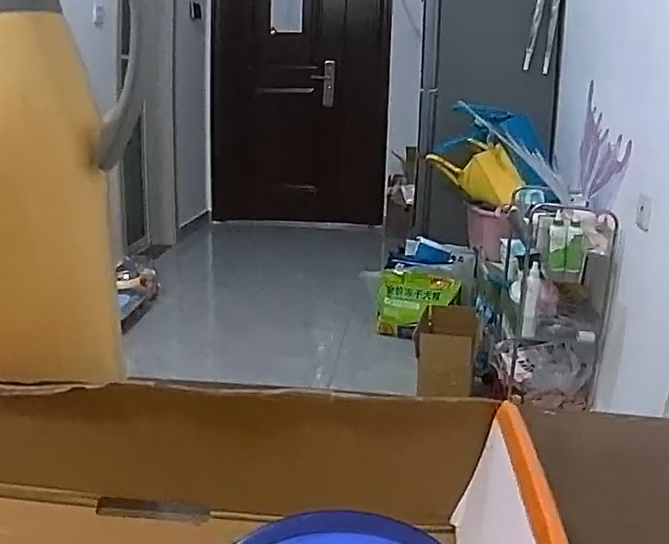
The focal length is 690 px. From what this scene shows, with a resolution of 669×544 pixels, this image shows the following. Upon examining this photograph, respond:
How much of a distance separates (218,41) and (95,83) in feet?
5.239

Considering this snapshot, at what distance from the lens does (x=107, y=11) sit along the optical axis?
3.061m

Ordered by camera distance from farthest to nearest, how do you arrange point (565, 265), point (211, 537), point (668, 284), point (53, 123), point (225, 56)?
point (225, 56), point (565, 265), point (668, 284), point (53, 123), point (211, 537)

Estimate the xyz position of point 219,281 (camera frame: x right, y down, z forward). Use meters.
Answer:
(-0.586, 0.039, 3.508)

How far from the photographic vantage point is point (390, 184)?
4246mm

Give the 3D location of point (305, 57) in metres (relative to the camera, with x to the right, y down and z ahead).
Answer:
(-0.189, -1.424, 4.403)

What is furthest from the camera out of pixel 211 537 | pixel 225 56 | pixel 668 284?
pixel 225 56

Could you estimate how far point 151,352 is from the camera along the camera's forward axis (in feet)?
8.662

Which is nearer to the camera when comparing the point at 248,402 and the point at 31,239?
the point at 248,402

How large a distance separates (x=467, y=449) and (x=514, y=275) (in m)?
1.832

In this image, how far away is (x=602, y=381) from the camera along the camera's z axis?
183.4cm

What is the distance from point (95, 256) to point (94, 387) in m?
0.099

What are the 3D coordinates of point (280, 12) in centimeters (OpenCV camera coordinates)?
(-35.1, -174.3, 435.5)

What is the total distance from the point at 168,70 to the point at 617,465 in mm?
3899

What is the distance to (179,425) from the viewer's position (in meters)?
0.301

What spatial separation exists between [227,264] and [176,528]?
11.638 ft

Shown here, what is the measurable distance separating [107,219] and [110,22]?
3.133 meters

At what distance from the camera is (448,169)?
8.779 ft

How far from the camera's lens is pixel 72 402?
0.993ft

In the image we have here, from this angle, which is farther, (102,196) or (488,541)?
(102,196)

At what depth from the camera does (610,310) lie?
1830mm

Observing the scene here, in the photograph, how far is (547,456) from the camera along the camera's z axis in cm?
38.0

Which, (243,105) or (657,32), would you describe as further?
(243,105)
